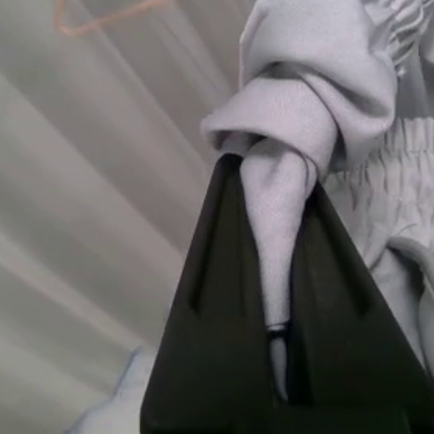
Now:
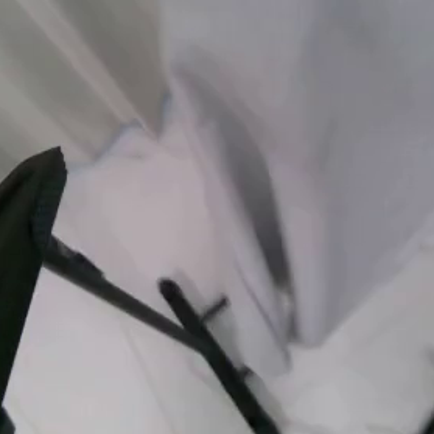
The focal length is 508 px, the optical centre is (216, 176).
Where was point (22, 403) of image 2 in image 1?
out of view
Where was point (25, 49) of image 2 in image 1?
[25, 313]
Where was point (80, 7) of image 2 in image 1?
[68, 262]
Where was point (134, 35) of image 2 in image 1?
[123, 269]
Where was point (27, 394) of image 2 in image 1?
out of view
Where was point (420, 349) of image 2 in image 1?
out of view
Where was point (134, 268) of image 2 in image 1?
out of view
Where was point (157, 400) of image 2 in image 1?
out of view
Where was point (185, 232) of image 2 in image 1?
out of view
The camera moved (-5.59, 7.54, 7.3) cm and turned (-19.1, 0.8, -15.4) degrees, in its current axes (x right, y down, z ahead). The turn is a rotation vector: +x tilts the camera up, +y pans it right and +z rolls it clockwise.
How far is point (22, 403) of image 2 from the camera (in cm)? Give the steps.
Same point in image 1: out of view, so can't triangulate
Estimated depth ≈ 110.2 cm
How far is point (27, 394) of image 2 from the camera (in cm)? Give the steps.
Same point in image 1: out of view, so can't triangulate
Estimated depth ≈ 111.1 cm
